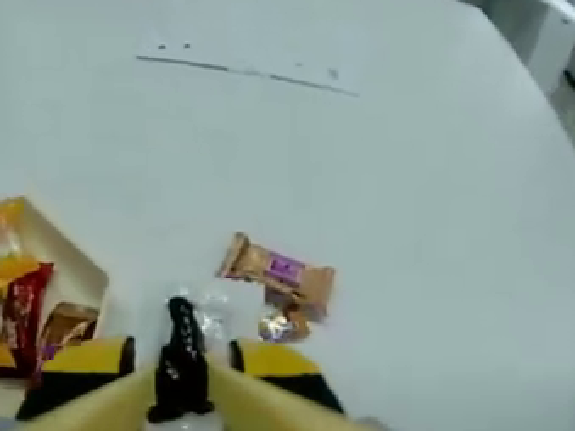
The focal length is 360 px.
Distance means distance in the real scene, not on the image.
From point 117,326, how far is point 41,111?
274 mm

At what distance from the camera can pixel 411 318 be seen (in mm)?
267

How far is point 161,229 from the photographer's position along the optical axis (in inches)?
10.64

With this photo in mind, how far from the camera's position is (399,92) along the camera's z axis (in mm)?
439

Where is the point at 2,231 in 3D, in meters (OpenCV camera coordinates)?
(-0.206, 0.017, 0.202)

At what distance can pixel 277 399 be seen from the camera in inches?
2.93

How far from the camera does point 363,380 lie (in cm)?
23.4

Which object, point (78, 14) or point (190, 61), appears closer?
point (190, 61)

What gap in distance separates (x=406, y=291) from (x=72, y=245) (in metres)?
0.26

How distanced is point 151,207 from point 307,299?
0.15m

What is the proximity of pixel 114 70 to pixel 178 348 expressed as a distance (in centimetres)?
38.6

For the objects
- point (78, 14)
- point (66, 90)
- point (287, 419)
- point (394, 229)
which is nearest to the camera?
point (287, 419)

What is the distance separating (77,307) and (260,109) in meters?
0.27

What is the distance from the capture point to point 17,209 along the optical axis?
8.55 inches

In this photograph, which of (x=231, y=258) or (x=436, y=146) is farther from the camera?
(x=436, y=146)

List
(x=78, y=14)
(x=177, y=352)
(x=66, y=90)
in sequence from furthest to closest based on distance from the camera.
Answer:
(x=78, y=14), (x=66, y=90), (x=177, y=352)

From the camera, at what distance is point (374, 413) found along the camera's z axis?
8.74 inches

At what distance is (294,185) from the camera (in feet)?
1.05

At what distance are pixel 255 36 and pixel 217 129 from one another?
211 millimetres

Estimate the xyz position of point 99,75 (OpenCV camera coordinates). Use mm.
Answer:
(-224, -173, 368)

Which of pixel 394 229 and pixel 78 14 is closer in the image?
pixel 394 229

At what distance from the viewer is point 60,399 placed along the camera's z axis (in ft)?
0.20

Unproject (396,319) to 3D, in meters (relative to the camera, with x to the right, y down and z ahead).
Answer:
(0.089, 0.081, 0.264)
